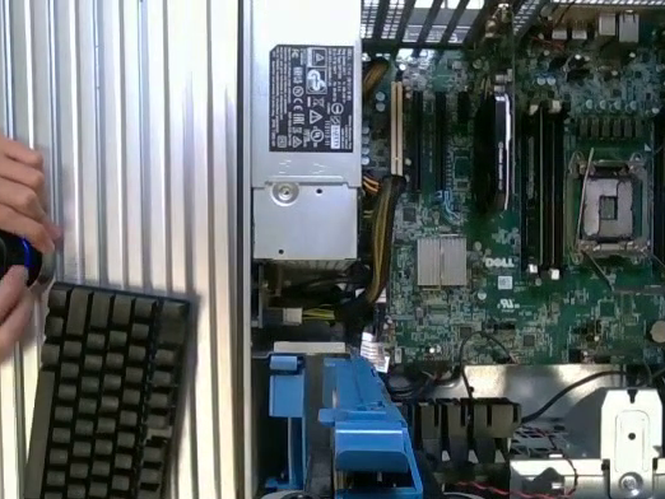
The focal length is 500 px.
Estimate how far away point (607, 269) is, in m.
0.46
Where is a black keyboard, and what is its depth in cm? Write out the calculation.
Location: (114, 353)
Endpoints: (31, 442), (167, 459)
Size in pixels = sqrt((167 - 31)**2 + (459 - 442)**2) = 137 px
Physical size ~ 12.0 cm
Depth = focal length * physical size / size in pixels = 500 * 12.0 / 137 = 43.8 cm
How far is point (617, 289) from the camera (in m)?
0.46
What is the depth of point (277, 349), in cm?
31.3
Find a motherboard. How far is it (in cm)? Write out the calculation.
Location: (549, 238)
Endpoints: (529, 39), (539, 363)
Size in pixels = sqrt((539 - 529)**2 + (363 - 39)**2) = 324 px
Physical size ~ 29.5 cm
Depth = focal length * physical size / size in pixels = 500 * 29.5 / 324 = 45.5 cm
